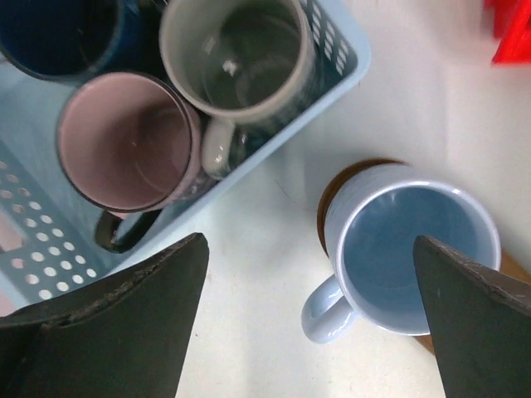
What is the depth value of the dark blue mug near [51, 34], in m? 0.26 metres
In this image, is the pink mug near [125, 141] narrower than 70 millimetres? no
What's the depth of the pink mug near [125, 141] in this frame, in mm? 284 millimetres
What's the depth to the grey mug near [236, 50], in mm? 294 millimetres
